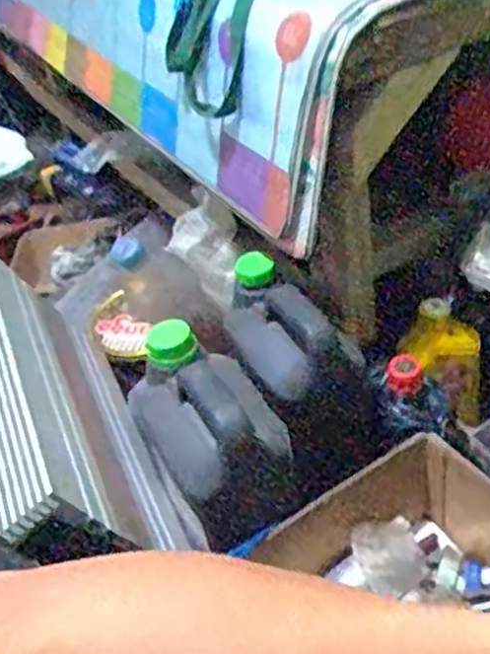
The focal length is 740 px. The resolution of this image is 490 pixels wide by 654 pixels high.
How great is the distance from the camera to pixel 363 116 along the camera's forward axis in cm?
69.2

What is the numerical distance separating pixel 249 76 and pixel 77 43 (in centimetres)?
53.0

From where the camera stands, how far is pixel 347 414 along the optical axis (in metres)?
0.819

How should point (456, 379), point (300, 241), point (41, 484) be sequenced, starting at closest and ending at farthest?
1. point (41, 484)
2. point (300, 241)
3. point (456, 379)

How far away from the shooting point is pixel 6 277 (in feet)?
3.057

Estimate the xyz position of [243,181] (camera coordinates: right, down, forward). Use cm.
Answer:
(-0.2, -15.7, 79.5)

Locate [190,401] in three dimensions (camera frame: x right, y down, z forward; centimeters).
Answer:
(-5.1, 7.1, 72.7)

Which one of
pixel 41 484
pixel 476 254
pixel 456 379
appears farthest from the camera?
pixel 456 379

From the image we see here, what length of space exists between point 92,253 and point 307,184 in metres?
0.810

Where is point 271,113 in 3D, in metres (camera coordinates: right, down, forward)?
(0.026, -0.208, 0.714)

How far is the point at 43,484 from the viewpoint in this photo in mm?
603

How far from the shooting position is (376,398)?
834 millimetres

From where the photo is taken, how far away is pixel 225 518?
2.450 feet

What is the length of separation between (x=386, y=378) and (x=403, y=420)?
0.165 feet

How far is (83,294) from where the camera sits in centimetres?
124.6

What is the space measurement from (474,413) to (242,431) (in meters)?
0.376

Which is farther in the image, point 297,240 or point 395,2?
point 297,240

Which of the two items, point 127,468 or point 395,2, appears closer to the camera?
point 395,2

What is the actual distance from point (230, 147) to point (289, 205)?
110 millimetres

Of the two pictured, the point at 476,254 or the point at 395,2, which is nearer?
the point at 395,2

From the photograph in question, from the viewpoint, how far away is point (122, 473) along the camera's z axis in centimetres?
77.3

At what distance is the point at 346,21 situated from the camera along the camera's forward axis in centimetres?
62.7

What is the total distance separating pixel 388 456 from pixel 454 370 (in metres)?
0.206
